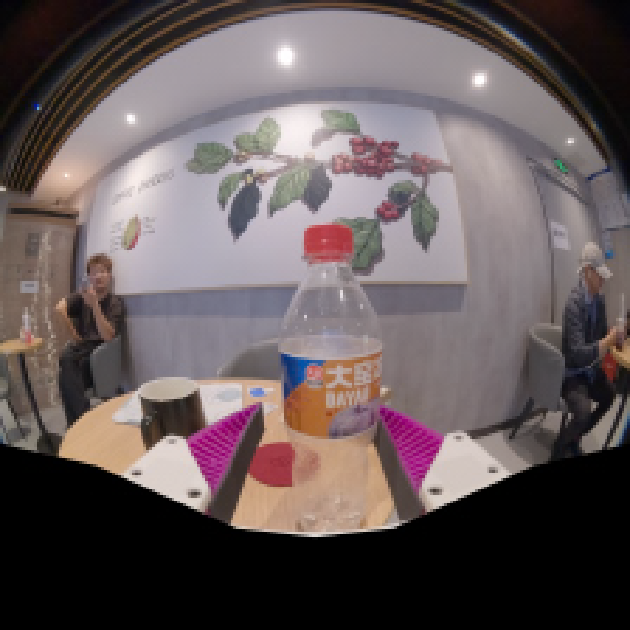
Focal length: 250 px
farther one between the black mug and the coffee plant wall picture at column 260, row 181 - the coffee plant wall picture
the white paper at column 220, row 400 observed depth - 44.3 cm
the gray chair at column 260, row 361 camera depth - 113.1 cm
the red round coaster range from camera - 26.2 cm
